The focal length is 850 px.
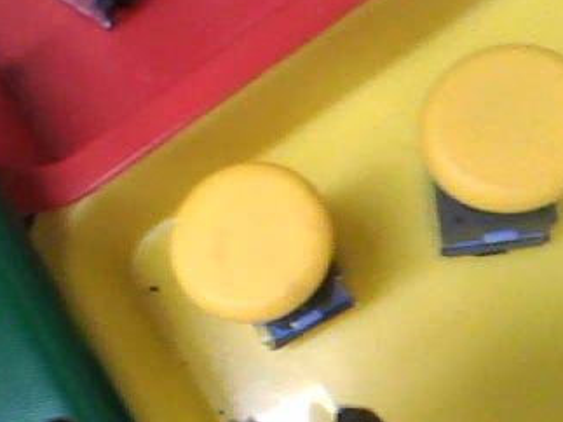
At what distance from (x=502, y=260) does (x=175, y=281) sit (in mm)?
102

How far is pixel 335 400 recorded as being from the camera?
0.261 meters

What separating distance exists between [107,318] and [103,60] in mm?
100

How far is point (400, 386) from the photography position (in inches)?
10.20

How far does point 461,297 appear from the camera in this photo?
0.262 meters

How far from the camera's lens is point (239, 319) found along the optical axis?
196 mm

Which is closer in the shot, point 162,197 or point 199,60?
point 162,197

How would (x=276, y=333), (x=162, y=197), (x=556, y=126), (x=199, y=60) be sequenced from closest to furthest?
(x=556, y=126), (x=276, y=333), (x=162, y=197), (x=199, y=60)

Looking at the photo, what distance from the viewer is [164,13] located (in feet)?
0.985

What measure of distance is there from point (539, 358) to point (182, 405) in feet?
0.346

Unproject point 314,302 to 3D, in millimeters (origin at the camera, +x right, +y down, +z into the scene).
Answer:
(9, 25, 236)

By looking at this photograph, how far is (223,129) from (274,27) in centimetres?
3.4

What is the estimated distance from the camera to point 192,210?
203mm

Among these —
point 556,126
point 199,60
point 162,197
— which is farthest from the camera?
point 199,60

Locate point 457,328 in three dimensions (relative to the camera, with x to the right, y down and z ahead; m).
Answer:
(0.053, 0.035, 0.260)

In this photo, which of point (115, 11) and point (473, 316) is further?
point (115, 11)

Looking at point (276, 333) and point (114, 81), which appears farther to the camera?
point (114, 81)

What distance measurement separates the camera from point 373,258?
0.883 feet

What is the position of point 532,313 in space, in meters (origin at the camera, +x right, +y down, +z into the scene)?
(0.073, 0.030, 0.258)

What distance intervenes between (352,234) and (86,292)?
0.085m

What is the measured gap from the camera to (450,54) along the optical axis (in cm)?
27.9

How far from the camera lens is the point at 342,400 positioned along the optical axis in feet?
0.856

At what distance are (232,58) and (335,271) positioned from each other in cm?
7.1
